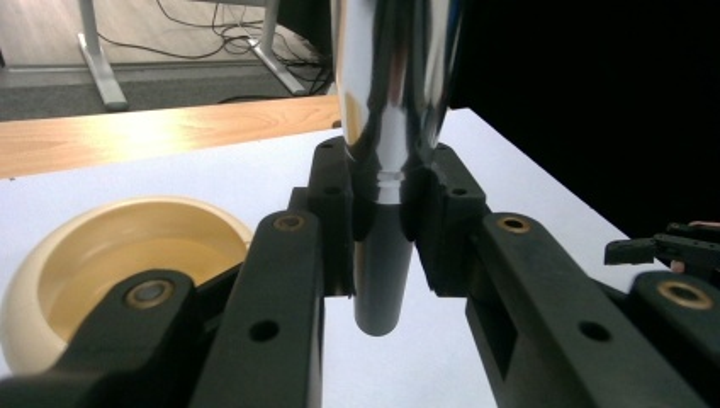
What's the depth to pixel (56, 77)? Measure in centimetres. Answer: 133.4 centimeters.
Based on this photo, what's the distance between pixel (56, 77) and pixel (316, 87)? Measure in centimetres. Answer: 105.5 centimeters.
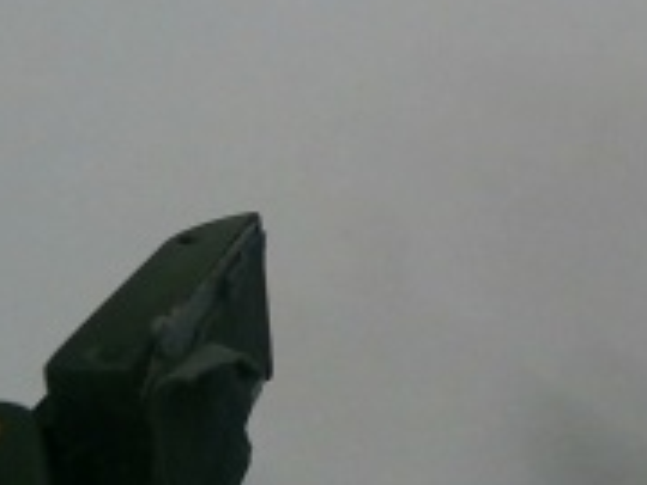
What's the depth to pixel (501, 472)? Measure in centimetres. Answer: 14.2 centimeters.
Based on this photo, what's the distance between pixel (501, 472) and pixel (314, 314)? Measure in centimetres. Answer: 5.2 centimeters.
